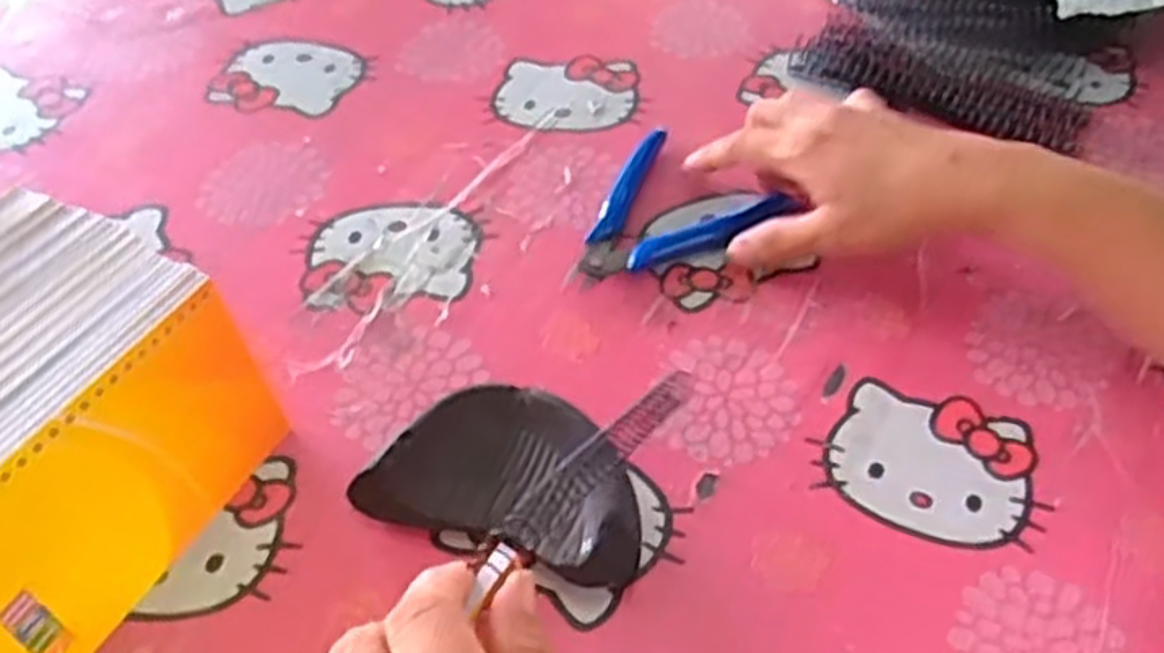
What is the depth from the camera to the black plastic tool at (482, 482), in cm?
39.3
